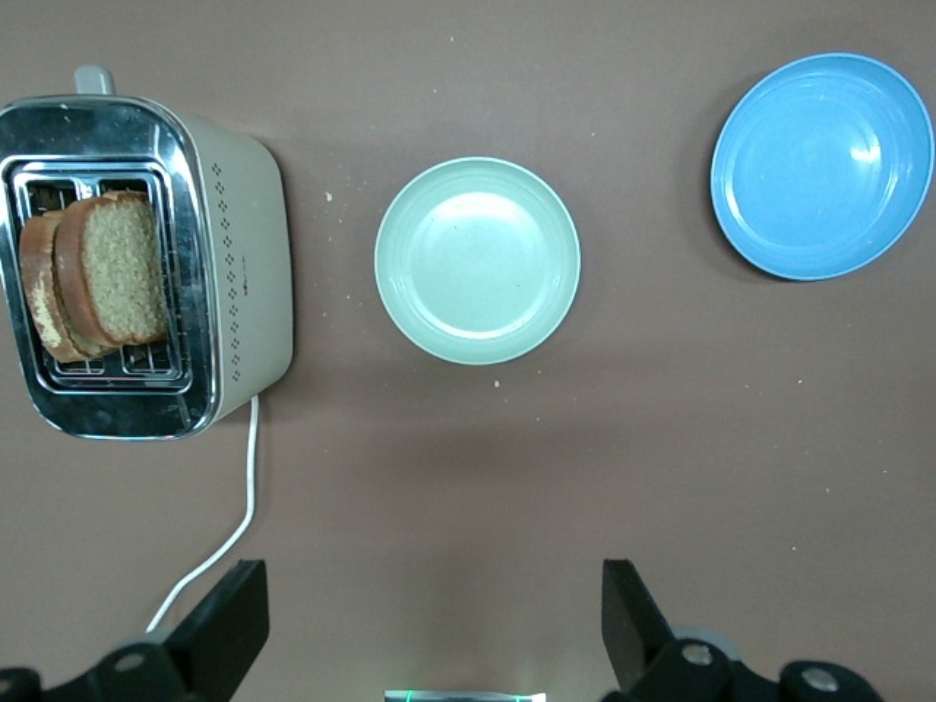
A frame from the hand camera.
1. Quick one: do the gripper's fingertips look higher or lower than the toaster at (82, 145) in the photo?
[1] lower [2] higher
1
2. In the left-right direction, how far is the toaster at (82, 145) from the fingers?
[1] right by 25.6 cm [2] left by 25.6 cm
2
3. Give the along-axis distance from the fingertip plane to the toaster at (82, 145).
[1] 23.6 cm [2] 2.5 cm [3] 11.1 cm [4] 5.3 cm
1
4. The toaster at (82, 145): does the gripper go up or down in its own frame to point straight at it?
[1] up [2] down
1
